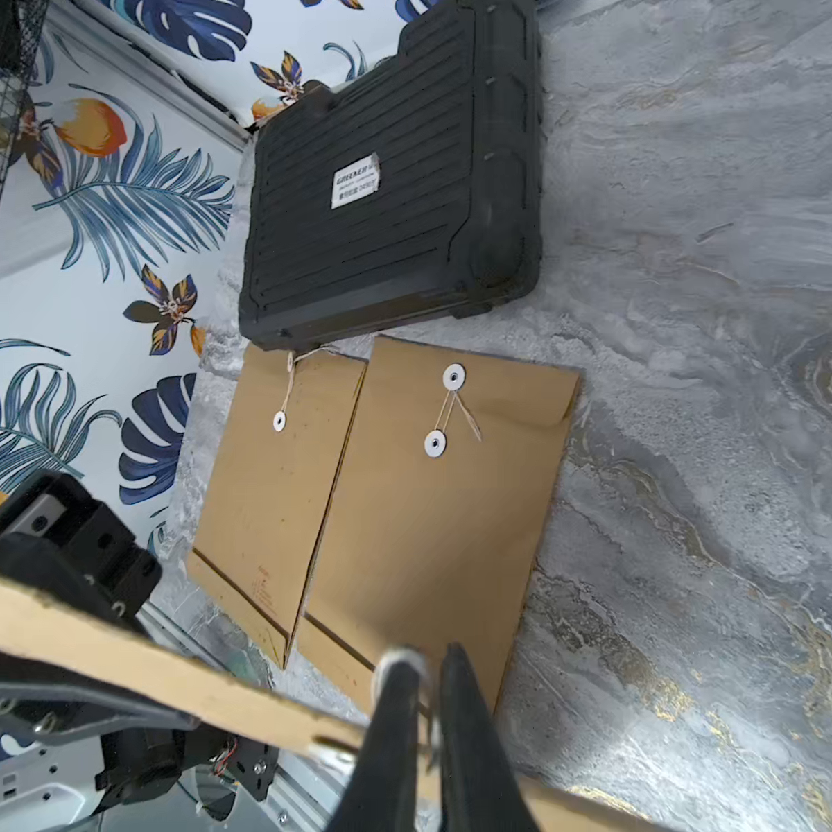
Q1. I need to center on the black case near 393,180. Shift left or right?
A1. left

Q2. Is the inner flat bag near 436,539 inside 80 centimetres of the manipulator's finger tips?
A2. yep

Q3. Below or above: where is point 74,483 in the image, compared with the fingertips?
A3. above

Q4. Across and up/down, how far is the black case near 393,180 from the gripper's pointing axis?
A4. 4.1 centimetres left and 7.0 centimetres up

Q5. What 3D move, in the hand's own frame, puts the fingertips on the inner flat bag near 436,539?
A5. 0.1 centimetres right, 21.1 centimetres down and 27.7 centimetres forward

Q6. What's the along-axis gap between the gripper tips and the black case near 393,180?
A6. 42.0 centimetres

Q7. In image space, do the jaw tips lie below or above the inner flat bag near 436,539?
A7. below

